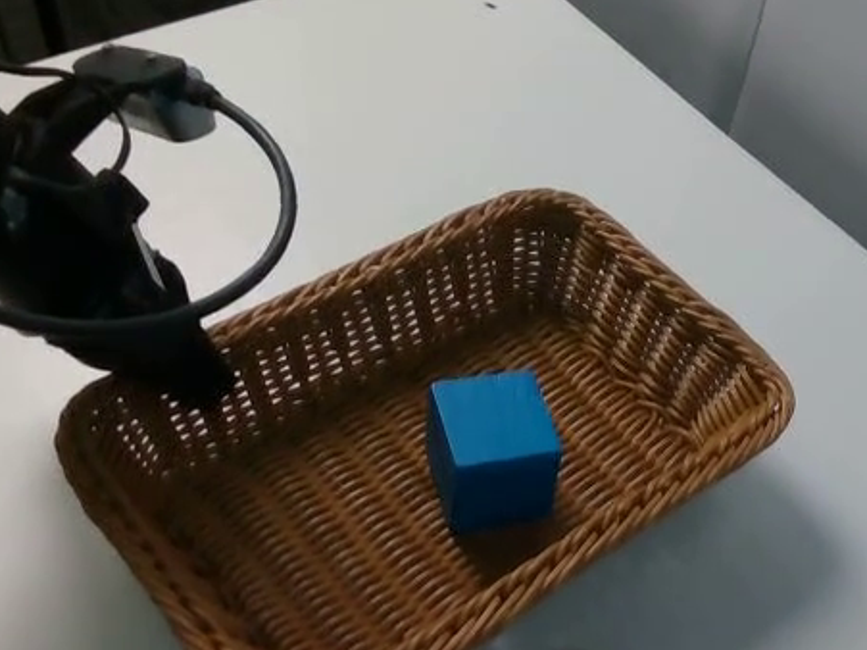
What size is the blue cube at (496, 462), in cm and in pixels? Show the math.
Real size ~ 7.4 cm
Endpoints: (483, 373), (506, 527)
Size in the image = sqrt((506 - 483)**2 + (527 - 373)**2) = 156 px
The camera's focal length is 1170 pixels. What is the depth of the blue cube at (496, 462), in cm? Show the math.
Distance = focal length * real size / size in the image = 1170 * 7.4 / 156 = 55.5 cm
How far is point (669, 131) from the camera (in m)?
0.776
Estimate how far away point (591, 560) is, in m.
0.488
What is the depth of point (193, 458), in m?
0.549
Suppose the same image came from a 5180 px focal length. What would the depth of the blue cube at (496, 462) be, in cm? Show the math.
Distance = focal length * real size / size in the image = 5180 * 7.4 / 156 = 245.7 cm
